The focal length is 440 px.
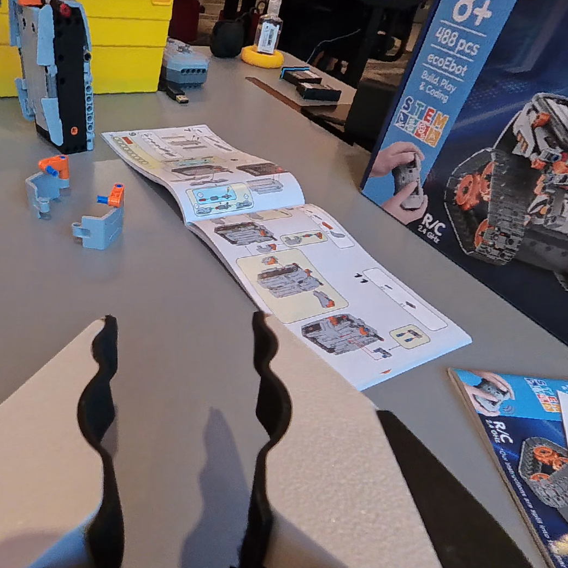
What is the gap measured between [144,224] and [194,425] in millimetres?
188

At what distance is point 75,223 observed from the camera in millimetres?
295

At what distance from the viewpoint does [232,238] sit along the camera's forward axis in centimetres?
33.8

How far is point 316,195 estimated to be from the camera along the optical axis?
45.5 cm

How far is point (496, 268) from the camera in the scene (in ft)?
1.265

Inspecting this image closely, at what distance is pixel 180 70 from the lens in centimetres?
59.3

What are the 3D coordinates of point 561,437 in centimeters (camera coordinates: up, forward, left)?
(-8.8, 27.2, -14.9)

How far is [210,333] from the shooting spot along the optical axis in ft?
0.868

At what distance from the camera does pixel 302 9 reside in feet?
8.113

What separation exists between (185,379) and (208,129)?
0.365 metres

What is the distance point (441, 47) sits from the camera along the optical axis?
1.297 ft

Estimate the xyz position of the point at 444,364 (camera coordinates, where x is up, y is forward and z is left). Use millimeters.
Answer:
(-55, 303, -97)

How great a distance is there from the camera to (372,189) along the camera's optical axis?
0.469m

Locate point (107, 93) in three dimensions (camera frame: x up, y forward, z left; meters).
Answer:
(0.226, 0.541, 0.218)
